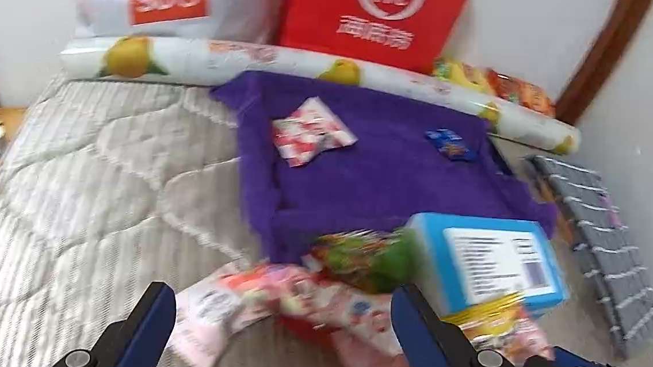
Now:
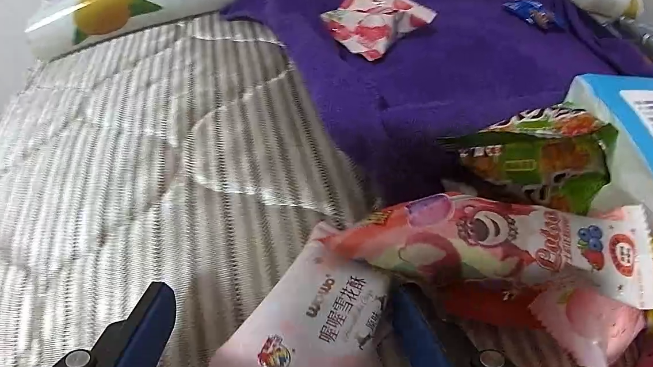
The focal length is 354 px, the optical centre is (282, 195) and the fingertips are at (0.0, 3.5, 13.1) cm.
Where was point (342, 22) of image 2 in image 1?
[284, 131]
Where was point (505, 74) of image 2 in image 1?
[394, 193]
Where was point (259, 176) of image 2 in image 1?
[202, 225]
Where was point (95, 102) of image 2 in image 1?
[104, 136]
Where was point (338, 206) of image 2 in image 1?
[244, 255]
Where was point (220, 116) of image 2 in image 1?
[188, 178]
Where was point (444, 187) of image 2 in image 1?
[303, 260]
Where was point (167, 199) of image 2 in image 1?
[145, 223]
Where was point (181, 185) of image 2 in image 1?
[155, 217]
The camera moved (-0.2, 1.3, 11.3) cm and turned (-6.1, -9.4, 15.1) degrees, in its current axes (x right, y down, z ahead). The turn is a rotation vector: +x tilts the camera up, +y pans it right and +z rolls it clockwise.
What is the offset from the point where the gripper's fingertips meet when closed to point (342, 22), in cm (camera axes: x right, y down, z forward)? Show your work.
Same point in image 1: (284, 131)
Lens distortion: too large to triangulate
Depth by eye ≈ 21.7 cm
Right of the camera ≈ 4.0 cm
Down from the camera ≈ -11.7 cm
From the fingertips = (right, down, depth) − fingertips = (4.0, -11.7, 21.7) − (0.0, 3.5, 13.1) = (4.0, -15.2, 8.6) cm
If I closed now, would that point be between the fingertips? no
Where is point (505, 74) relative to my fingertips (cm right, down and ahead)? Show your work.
Same point in image 1: (394, 193)
Lens distortion: too large to triangulate
Depth by eye ≈ 20.0 cm
Right of the camera ≈ 15.5 cm
Down from the camera ≈ -8.4 cm
From the fingertips = (right, down, depth) − fingertips = (15.5, -8.4, 20.0) − (0.0, 3.5, 13.1) = (15.5, -11.9, 6.9) cm
If I closed now, would that point be between the fingertips? no
